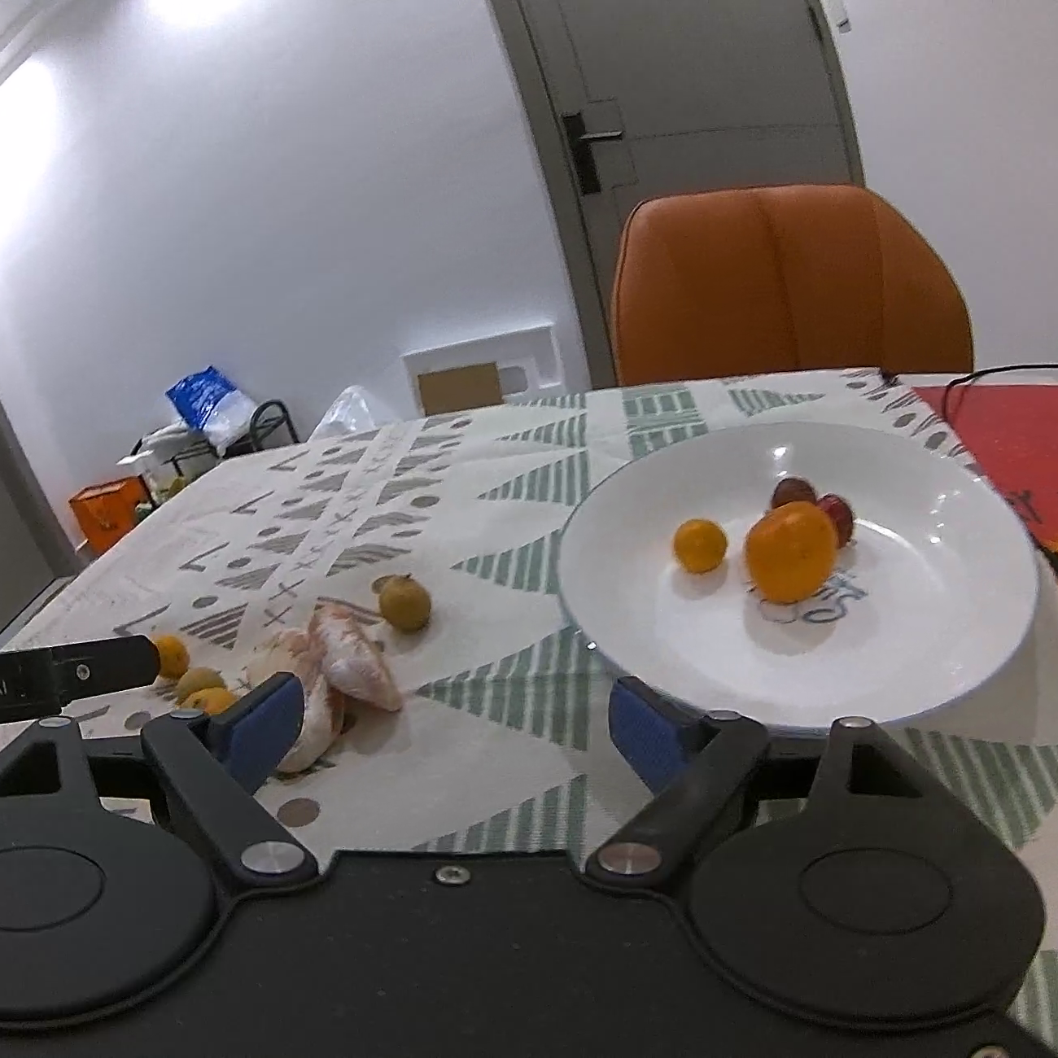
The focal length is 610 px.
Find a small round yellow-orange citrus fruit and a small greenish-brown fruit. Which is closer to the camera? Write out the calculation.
Small round yellow-orange citrus fruit: at (700, 545), depth ≈ 24.7 cm
Small greenish-brown fruit: at (405, 604), depth ≈ 27.8 cm
Comparison: 24.7 < 27.8
Closer to the camera: small round yellow-orange citrus fruit
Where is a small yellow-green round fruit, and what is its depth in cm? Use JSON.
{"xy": [175, 659], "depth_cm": 29.7}
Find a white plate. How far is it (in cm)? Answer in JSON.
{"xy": [930, 601], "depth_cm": 18.7}
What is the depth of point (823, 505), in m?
0.231
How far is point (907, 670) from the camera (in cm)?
16.7
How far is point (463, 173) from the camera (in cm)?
140.4
